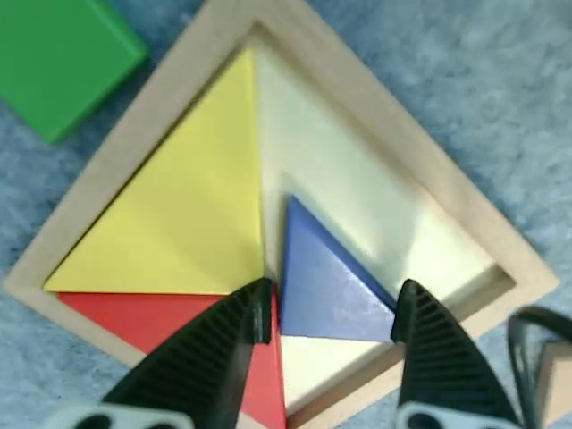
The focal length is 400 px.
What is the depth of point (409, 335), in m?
0.096
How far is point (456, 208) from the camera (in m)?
0.110
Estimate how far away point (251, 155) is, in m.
0.103
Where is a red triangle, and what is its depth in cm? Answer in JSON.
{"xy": [135, 313], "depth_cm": 12.6}
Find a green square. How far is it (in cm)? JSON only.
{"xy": [63, 63], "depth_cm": 9.4}
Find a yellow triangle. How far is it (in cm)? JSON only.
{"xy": [189, 215], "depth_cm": 11.1}
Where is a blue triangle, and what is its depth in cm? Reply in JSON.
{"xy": [326, 290], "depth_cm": 12.0}
